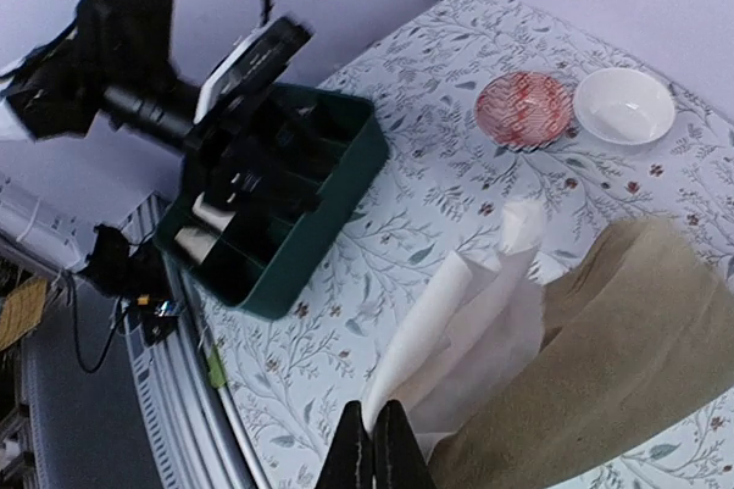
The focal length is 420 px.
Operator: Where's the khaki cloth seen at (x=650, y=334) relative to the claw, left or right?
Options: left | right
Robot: right
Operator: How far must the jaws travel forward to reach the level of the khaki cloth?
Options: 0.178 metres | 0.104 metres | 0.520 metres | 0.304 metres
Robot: 0.178 metres
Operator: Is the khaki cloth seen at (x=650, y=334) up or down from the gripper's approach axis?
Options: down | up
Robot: down
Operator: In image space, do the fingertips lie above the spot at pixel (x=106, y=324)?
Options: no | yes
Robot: no
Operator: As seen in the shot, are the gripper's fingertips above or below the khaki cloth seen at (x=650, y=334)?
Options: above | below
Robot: below
